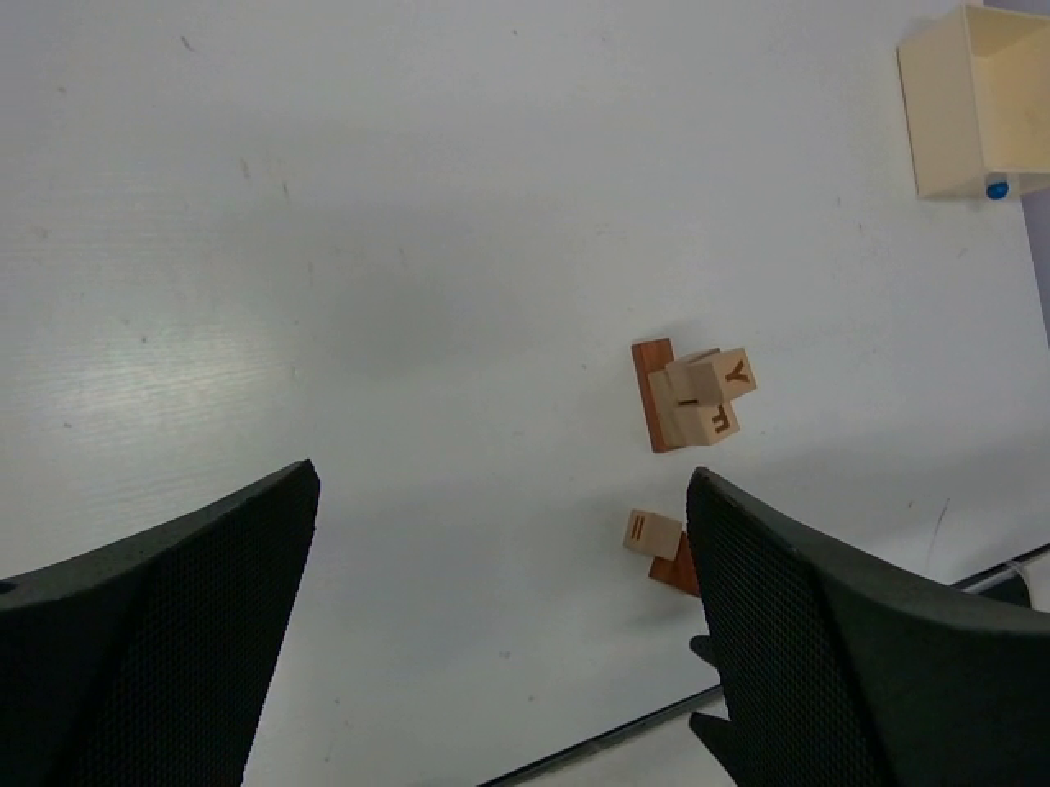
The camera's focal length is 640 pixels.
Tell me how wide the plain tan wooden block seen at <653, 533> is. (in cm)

4.0 cm

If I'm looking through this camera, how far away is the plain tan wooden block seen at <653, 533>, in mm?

486 mm

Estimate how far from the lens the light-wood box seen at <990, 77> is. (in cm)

72.1 cm

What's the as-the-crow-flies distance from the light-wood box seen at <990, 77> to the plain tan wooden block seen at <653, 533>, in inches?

26.7 in

